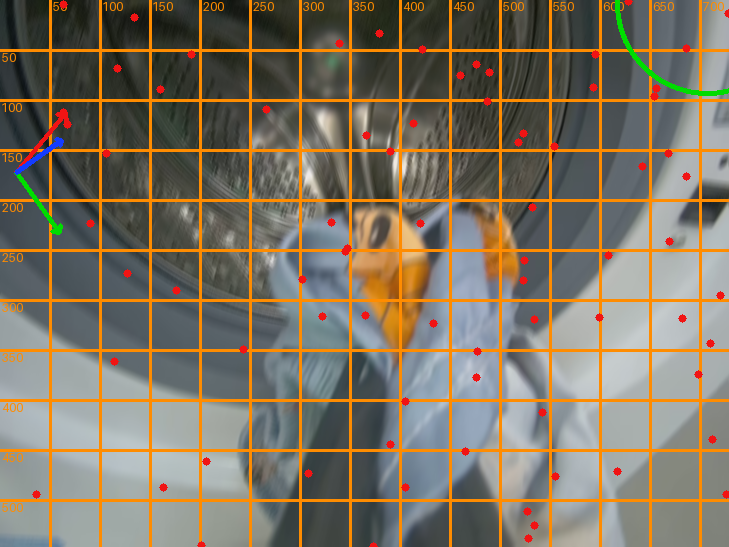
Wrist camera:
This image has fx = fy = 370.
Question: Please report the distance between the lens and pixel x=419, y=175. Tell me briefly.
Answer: Estimated at 0.550 meters.

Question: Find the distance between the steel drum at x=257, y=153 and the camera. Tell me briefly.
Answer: Roughly 0.527 meters.

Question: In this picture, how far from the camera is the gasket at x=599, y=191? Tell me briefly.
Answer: Estimated at 0.171 meters.

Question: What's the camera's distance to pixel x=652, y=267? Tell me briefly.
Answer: 0.197 meters, roughly.

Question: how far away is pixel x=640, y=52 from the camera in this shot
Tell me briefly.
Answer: Roughly 0.131 meters from the viewpoint.

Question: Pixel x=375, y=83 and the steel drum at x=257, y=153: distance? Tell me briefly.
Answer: Close to 0.190 meters.

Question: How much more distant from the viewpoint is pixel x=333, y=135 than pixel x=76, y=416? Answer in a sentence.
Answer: Pixel x=333, y=135 sits 0.257 meters further back.

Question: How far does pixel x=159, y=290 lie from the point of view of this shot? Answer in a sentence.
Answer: It's about 0.269 meters away.

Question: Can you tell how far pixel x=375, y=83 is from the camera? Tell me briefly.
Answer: 0.458 meters from the camera.

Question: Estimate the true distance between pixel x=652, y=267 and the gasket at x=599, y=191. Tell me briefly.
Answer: ~0.067 meters

